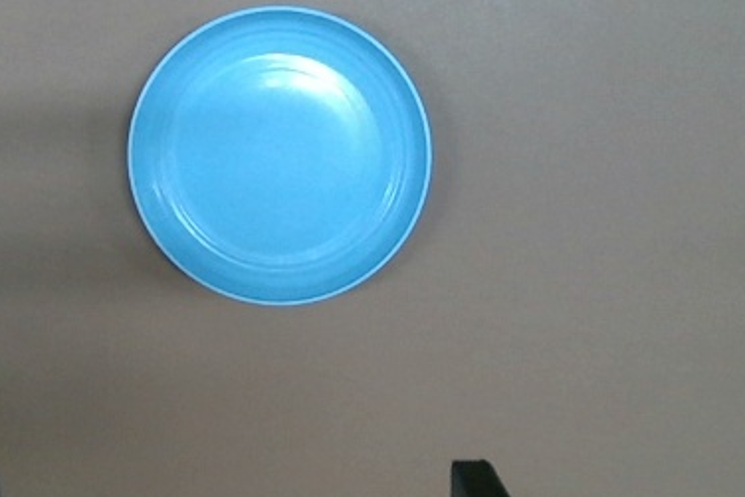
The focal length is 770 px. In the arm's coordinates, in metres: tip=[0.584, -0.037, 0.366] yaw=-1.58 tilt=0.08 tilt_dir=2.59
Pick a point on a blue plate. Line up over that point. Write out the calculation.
Blue plate: pixel (280, 157)
Where the gripper would land: (278, 181)
Gap right in the picture ≈ 0.001 m
Gap up in the picture ≈ 0.017 m
Picture right, in the arm's axes = (cos(yaw), sin(yaw)) = (cos(-1.58), sin(-1.58)) = (-0.009, -1.000)
Picture up, in the arm's axes = (-sin(yaw), cos(yaw)) = (1.000, -0.009)
Move = gap right × picture right + gap up × picture up = 0.001 × (-0.009, -1.000) + 0.017 × (1.000, -0.009) = (0.017, -0.001) m
Target = tip + move = (0.584, -0.037) + (0.017, -0.001) = (0.601, -0.038) m
Distance to move = √(0.017² + (-0.001)²) = 0.017 m
Lined up before the move (within 0.02 m)? 0.017 < 0.02, so yes
